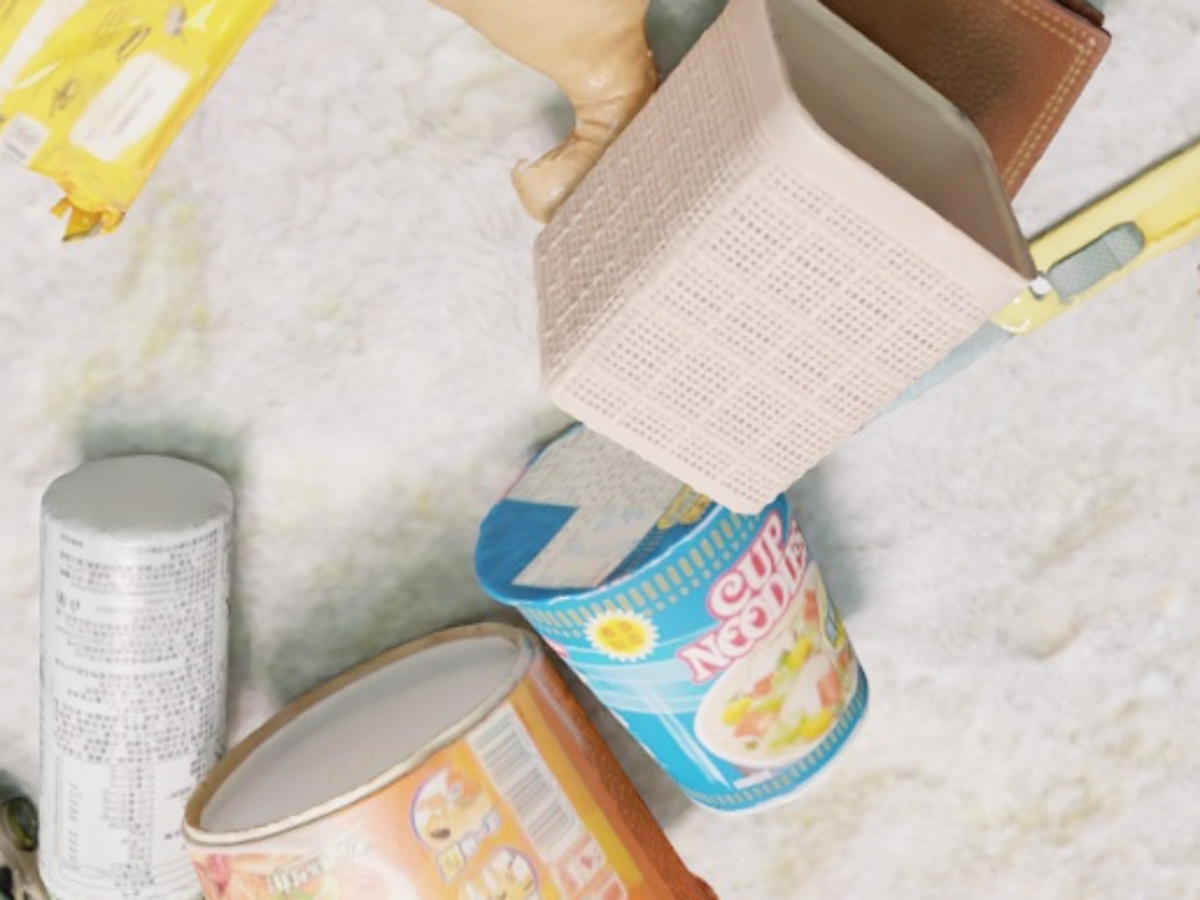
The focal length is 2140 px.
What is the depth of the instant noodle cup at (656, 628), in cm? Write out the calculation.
Endpoints: (539, 449), (840, 750)
Physical span: about 13.2 cm
Apparent span = sqrt((840 - 539)^2 + (750 - 449)^2) = 426 px
Distance = focal length * physical span / apparent span = 2140 * 13.2 / 426 = 66.3 cm
